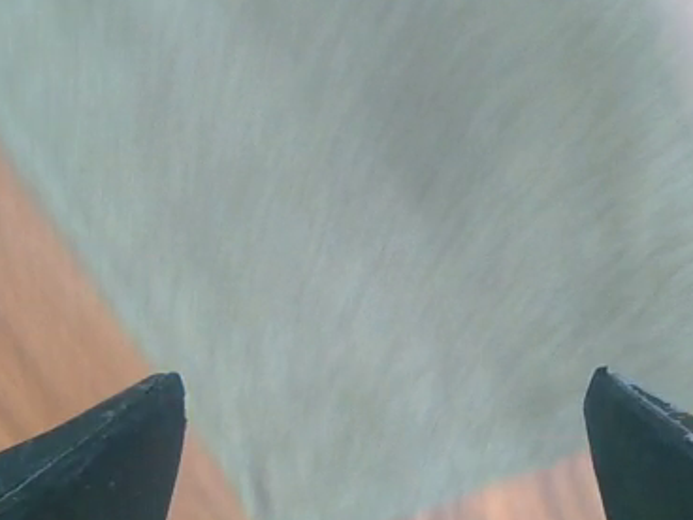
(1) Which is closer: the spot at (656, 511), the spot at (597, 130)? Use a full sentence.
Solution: Of the spot at (656, 511) and the spot at (597, 130), the camera is closer to the spot at (656, 511).
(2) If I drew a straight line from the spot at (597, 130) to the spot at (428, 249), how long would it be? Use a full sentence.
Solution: The straight-line distance between the spot at (597, 130) and the spot at (428, 249) is 7.6 cm.
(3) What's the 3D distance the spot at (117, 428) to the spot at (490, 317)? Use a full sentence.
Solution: Taking depth into account, the spot at (117, 428) and the spot at (490, 317) are 19.9 cm apart.
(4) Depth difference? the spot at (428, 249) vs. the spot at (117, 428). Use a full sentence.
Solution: From the viewpoint, the spot at (428, 249) is farther than the spot at (117, 428) by approximately 17.2 cm.
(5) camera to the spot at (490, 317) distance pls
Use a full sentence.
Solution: The camera is separated from the spot at (490, 317) by 29.1 cm.
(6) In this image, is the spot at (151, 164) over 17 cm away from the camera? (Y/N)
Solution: Y.
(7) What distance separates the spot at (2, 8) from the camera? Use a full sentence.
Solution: The distance from the camera to the spot at (2, 8) comes out to 28.5 cm.
